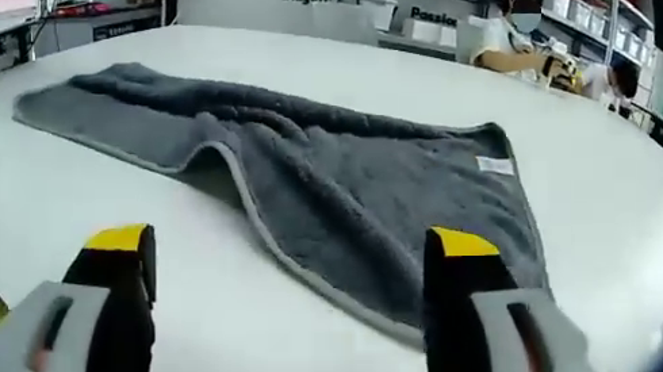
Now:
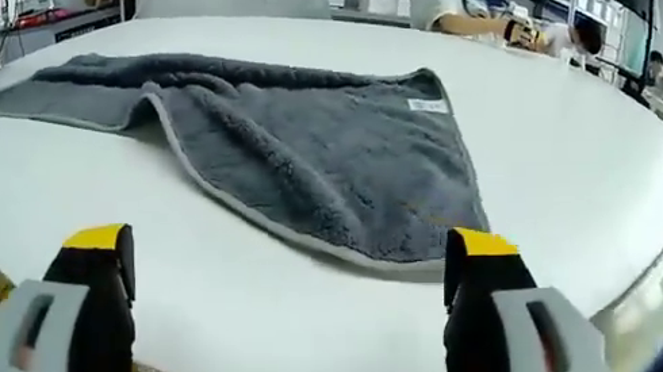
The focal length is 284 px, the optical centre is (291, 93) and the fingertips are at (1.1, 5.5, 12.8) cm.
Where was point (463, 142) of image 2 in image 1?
[530, 211]
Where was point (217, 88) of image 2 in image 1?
[284, 130]
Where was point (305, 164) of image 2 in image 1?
[390, 236]
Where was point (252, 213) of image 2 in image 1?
[341, 297]
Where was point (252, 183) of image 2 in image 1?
[338, 260]
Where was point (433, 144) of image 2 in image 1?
[506, 213]
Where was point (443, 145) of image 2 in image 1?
[513, 214]
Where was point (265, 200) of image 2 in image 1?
[355, 283]
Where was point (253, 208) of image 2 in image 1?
[343, 292]
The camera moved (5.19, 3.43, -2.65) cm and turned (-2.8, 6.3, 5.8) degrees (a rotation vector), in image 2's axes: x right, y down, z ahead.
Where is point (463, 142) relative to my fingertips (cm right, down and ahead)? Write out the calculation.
Same point in image 1: (530, 211)
Lens distortion: too large to triangulate
Estimated depth: about 24.9 cm
Right of the camera: about 17.6 cm
Down from the camera: about 5.0 cm
Offset = (right, down, depth) - fingertips = (17.6, 5.0, 24.9) - (1.1, 5.5, 12.8) = (16.5, -0.5, 12.1) cm
Between the fingers? no
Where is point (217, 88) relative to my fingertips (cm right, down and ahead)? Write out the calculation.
Same point in image 1: (284, 130)
Lens distortion: small
With the camera's turn undone = (284, 130) rotated by (2.8, -6.3, -5.8) degrees = (256, 118)
Disparity in x = 256 - 217 = 39 px
Pixels from centre = 256 - 291 = -35 px
Depth = (focal length * move right - pixels from centre * move ahead) / disparity = (284 * 5.19 - (-35) * (-2.65)) / 39 = (1473.96 - 92.75) / 39 = 1381.21 / 39 = 35.4 cm
Right of the camera: about -9.4 cm
Down from the camera: about -0.6 cm
Offset = (right, down, depth) - fingertips = (-9.4, -0.6, 35.4) - (1.1, 5.5, 12.8) = (-10.5, -6.1, 22.6) cm
Between the fingers? no
